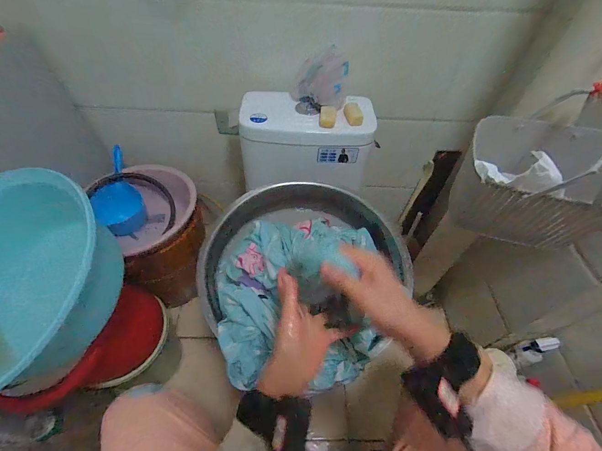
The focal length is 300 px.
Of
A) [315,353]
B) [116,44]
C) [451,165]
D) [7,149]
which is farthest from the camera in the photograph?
[451,165]

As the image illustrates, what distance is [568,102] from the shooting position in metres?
0.54

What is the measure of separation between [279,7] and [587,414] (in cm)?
141.9

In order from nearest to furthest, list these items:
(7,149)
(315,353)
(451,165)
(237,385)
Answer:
(315,353) < (237,385) < (7,149) < (451,165)

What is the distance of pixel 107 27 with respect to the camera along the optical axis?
86.0cm

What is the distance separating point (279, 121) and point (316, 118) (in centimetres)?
9.9

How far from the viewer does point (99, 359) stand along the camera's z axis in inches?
30.28

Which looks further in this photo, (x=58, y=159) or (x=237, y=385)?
(x=58, y=159)

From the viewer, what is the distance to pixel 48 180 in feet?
2.40

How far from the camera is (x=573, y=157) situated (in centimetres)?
60.1

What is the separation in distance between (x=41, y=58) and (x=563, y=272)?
1511 millimetres

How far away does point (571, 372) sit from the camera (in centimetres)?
78.4

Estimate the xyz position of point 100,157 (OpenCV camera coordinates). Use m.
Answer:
(-0.683, -0.231, 1.004)

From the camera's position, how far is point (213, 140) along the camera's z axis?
1173mm

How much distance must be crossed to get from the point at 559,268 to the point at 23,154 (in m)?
1.50

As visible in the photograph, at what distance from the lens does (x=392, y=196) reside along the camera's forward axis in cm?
131.5

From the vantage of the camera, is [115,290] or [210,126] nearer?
[115,290]

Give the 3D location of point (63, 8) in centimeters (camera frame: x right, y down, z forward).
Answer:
(-63.3, -57.7, 78.6)

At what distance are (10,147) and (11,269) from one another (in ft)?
1.26

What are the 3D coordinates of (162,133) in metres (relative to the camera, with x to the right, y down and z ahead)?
(-0.516, -0.341, 1.098)

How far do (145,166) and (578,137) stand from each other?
1.10 meters

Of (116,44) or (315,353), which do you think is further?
(116,44)

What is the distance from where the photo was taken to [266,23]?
3.066 ft
